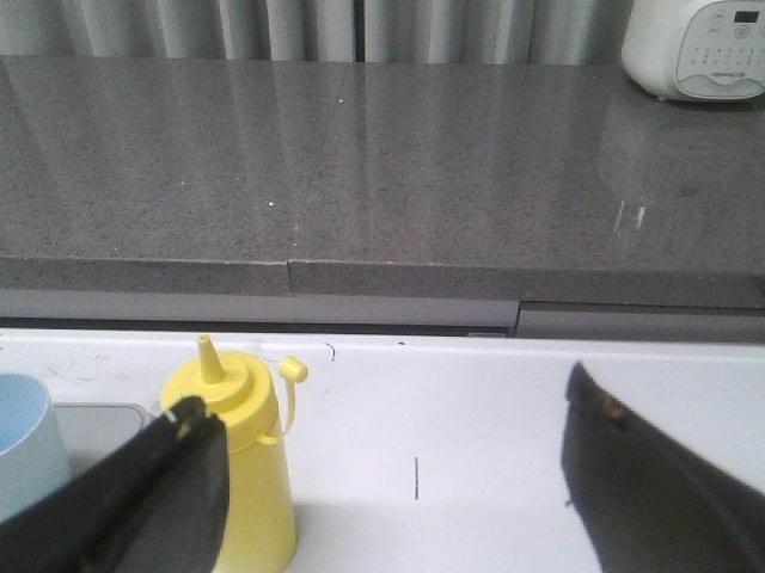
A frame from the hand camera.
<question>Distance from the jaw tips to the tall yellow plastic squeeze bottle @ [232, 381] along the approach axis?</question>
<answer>18 centimeters</answer>
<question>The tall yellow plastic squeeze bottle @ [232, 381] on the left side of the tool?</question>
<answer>Yes</answer>
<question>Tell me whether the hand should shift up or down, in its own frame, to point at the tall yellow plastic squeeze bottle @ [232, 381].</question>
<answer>Down</answer>
